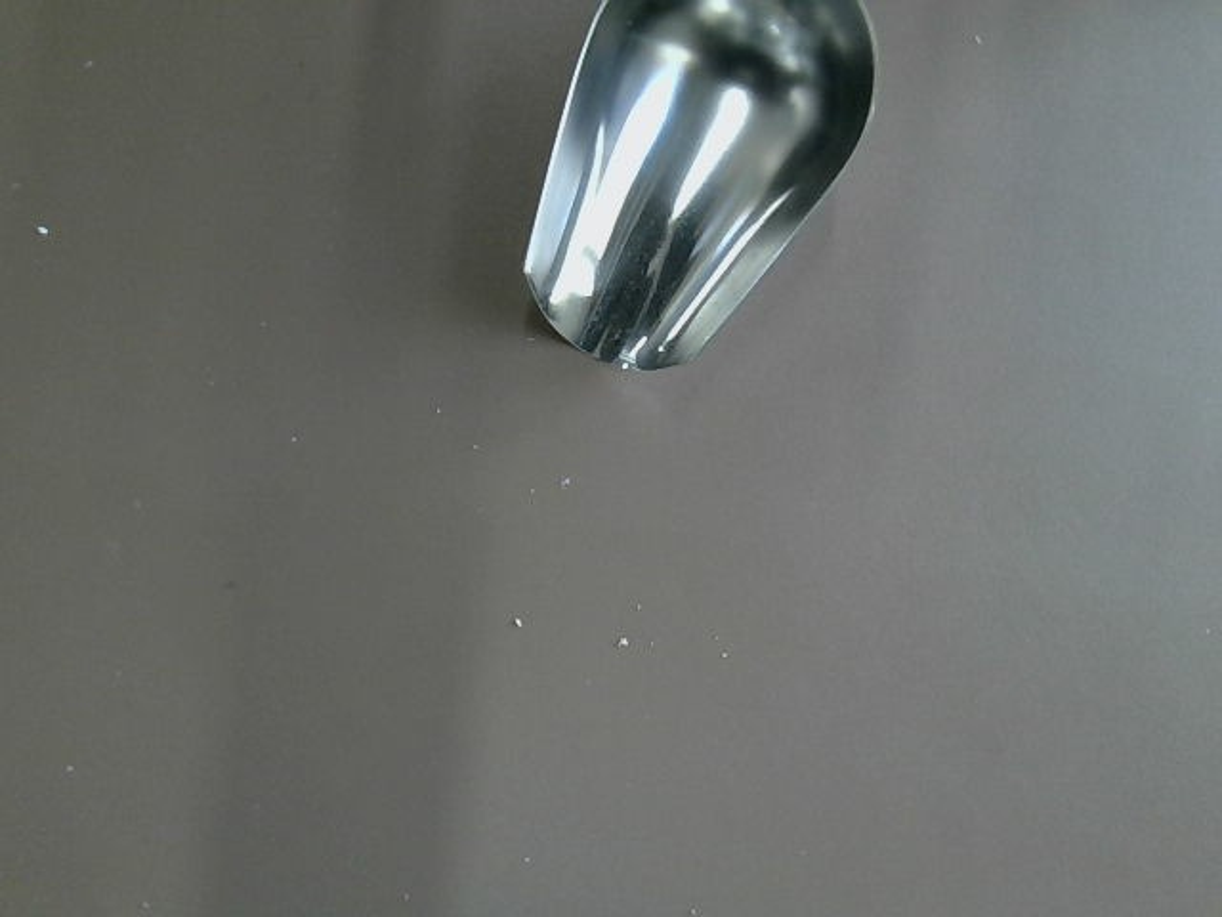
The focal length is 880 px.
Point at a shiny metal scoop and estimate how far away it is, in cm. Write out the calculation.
Pixel: (695, 172)
Opposite edges: (558, 130), (817, 205)
Span in pixels = sqrt((817 - 558)**2 + (205 - 130)**2) = 270 px
Actual span ~ 9.0 cm
Depth = focal length * actual span / span in pixels = 880 * 9.0 / 270 = 29.3 cm
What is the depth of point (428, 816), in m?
0.325
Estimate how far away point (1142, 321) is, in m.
0.333
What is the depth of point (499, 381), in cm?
32.7
